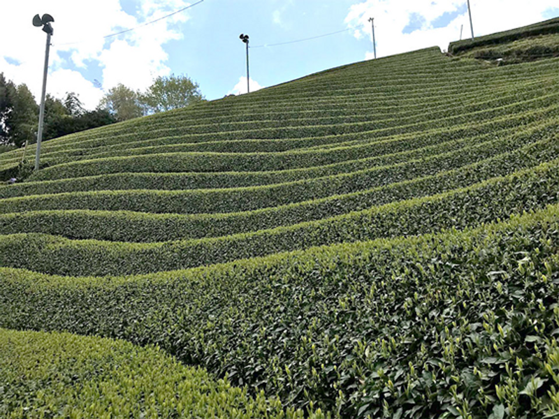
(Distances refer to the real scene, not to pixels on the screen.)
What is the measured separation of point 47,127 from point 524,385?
46247 millimetres

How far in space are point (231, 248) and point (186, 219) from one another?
3.20 m

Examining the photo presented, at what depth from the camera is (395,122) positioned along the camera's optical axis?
1766 centimetres

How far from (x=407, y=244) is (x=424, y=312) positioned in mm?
1673

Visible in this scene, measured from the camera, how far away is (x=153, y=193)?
13719 mm

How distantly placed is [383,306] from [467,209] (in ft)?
10.9

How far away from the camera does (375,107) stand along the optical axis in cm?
2131

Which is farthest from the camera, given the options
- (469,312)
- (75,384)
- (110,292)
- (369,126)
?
(369,126)

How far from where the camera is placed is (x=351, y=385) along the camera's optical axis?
3396mm

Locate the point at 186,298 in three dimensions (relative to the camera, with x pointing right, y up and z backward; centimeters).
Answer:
(-162, -155, -634)

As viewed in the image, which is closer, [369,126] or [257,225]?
[257,225]

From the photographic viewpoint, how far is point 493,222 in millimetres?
5398

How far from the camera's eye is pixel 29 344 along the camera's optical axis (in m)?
5.83

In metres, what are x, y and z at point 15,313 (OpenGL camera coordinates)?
(-5.60, -2.22, -7.74)

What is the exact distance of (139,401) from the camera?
383 centimetres

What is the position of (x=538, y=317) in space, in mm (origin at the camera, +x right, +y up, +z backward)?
(2156, -899, -3035)

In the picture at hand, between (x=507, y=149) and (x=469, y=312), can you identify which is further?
(x=507, y=149)

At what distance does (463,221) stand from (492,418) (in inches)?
169

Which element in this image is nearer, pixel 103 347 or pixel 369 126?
pixel 103 347

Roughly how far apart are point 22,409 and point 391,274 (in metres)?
4.43

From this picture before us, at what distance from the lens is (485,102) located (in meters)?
15.2

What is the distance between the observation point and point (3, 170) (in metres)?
20.3

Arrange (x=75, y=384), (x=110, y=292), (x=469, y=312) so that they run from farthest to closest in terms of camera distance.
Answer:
1. (x=110, y=292)
2. (x=75, y=384)
3. (x=469, y=312)
